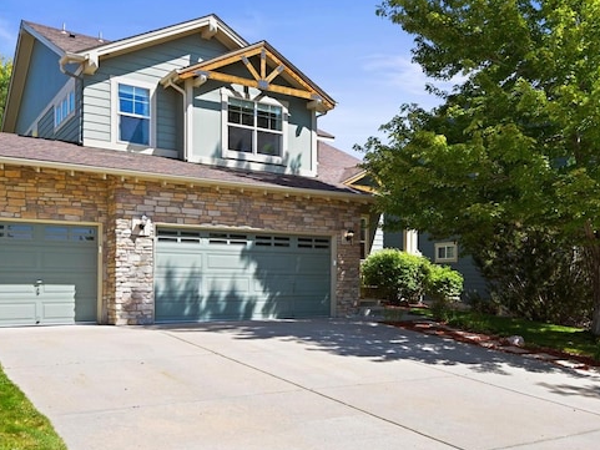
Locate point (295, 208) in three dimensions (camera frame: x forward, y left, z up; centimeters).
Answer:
(1458, 13, 40)

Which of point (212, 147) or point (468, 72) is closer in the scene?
point (468, 72)

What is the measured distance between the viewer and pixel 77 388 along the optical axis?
664 cm

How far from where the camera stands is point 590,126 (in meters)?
9.68

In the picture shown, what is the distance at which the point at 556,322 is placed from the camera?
14.8m

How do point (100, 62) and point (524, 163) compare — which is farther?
point (100, 62)

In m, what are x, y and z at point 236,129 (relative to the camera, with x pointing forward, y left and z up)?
(15.14, 1.63, 2.46)

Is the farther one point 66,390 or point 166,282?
point 166,282

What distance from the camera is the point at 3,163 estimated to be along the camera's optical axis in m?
11.0

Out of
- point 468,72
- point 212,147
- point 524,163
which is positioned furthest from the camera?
point 212,147

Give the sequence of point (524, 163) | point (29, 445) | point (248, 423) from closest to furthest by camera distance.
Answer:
point (29, 445) → point (248, 423) → point (524, 163)

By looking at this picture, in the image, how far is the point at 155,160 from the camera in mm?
13574

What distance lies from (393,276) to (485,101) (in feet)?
28.0

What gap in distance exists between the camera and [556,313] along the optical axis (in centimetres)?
1476

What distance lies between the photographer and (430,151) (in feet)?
34.9

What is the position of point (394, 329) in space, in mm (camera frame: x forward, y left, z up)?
(12851, -2013, -2234)

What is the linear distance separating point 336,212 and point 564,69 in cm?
654

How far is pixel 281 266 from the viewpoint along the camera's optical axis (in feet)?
47.7

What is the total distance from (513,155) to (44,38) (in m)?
12.5

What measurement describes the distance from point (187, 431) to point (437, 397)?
3.28 m

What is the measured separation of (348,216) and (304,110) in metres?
3.20

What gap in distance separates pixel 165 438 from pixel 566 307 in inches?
477

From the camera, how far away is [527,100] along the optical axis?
32.0 feet
